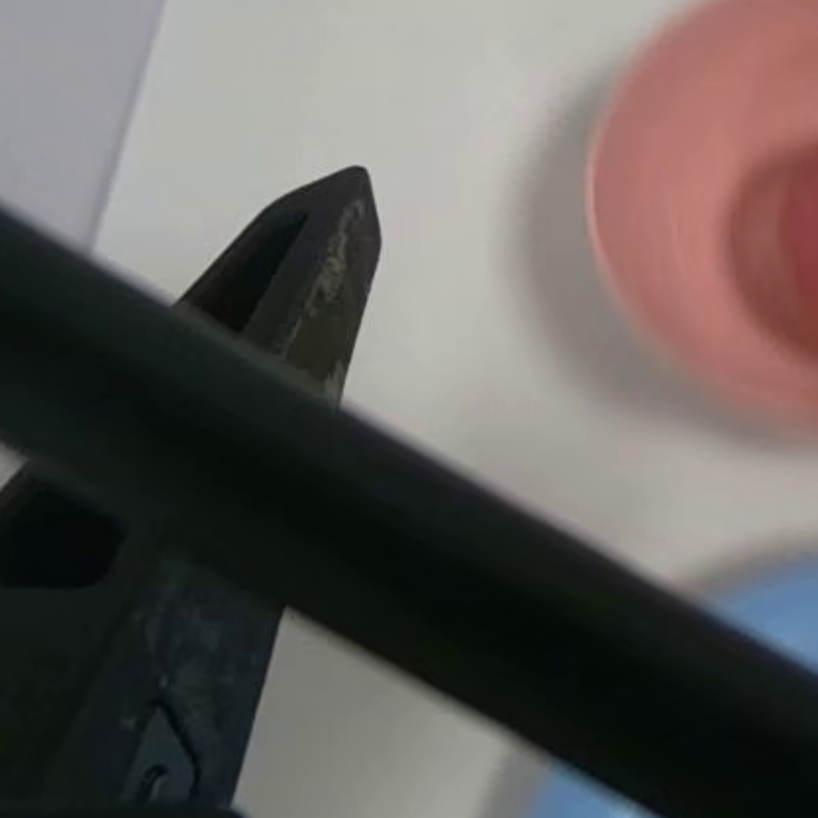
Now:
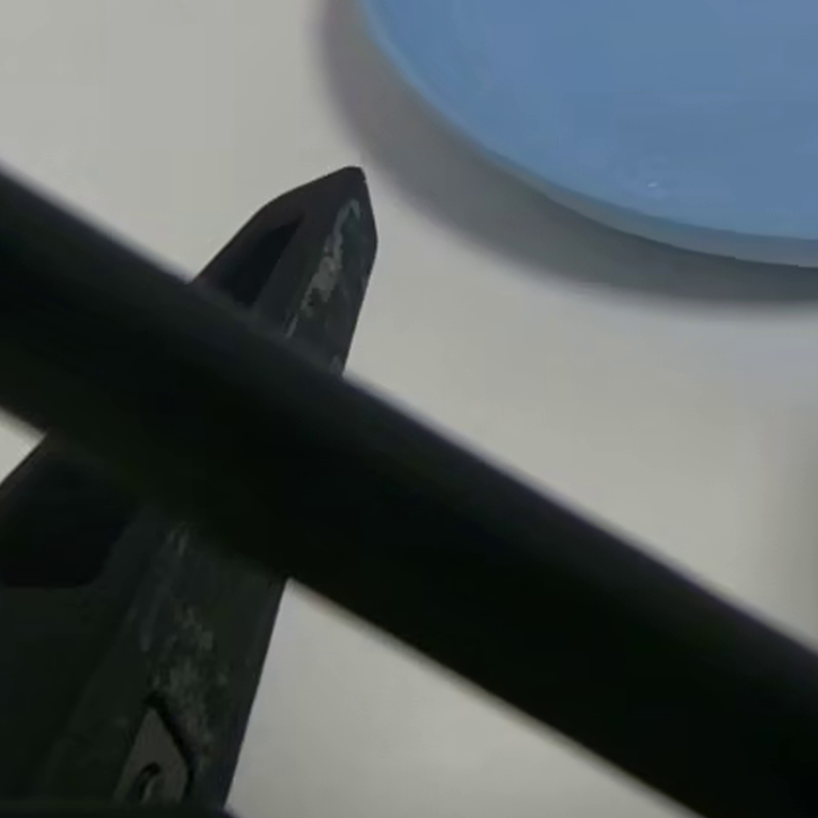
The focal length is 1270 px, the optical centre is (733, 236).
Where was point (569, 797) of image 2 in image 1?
out of view
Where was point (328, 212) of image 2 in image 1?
on the gripper
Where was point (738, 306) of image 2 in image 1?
out of view
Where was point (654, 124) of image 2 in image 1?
out of view
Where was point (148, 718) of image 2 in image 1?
on the gripper
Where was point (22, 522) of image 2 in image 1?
on the gripper
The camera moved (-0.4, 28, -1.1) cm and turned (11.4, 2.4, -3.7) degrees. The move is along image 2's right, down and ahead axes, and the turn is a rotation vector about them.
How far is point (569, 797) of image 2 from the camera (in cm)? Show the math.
Match in image 1: out of view, so can't triangulate
Depth ≈ 17.1 cm
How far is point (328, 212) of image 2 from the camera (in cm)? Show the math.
Match in image 1: it moves with the camera, so can't triangulate
Depth ≈ 11.3 cm
